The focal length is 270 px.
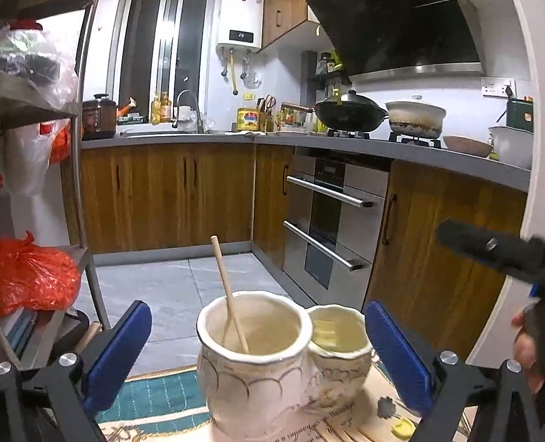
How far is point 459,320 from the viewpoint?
48.1 cm

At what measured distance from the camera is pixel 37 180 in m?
0.664

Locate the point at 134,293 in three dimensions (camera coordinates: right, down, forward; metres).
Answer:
(-0.716, 0.375, 1.217)

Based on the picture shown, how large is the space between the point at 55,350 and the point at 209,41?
2.293m

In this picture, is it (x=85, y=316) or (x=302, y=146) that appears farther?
(x=302, y=146)

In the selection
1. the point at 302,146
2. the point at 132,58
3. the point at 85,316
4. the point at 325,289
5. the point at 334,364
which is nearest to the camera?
the point at 334,364

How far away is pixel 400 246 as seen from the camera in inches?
26.31

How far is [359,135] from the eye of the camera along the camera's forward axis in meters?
1.209

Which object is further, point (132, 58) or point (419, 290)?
point (132, 58)

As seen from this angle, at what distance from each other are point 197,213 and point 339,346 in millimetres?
1434

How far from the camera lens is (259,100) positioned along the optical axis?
186.6 centimetres

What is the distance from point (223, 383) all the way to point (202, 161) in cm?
146.5

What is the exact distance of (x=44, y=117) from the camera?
0.458 m

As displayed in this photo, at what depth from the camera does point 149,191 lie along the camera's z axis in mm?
1410

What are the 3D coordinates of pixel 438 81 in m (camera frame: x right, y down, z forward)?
(0.796, -0.664, 0.948)

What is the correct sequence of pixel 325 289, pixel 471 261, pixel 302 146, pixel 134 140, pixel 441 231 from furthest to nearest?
1. pixel 134 140
2. pixel 302 146
3. pixel 325 289
4. pixel 471 261
5. pixel 441 231

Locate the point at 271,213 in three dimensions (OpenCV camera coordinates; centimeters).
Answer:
(-0.7, -4.4, 146.2)

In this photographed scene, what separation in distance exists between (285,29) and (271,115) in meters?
0.677

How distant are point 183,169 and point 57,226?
81.4cm

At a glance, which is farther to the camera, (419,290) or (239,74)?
(239,74)

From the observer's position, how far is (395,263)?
2.247 ft

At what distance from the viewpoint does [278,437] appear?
195 millimetres

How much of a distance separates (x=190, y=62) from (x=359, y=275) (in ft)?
6.672
